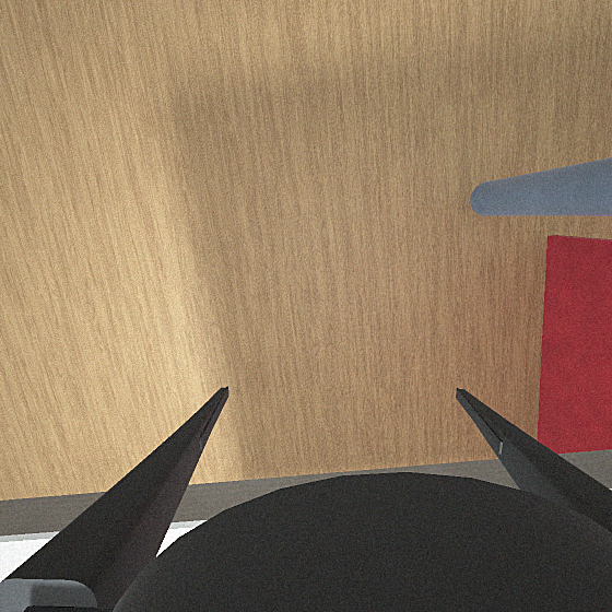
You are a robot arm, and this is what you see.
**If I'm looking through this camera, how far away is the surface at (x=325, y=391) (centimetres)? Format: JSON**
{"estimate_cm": 111.8}

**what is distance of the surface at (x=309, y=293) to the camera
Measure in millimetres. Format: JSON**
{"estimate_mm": 1039}

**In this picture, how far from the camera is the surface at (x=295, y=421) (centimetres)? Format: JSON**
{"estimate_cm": 114.7}

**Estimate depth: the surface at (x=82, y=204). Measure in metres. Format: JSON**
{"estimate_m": 0.990}

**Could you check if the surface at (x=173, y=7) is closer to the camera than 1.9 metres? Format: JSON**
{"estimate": true}

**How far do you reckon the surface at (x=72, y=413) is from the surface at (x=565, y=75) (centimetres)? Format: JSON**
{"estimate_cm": 172.6}

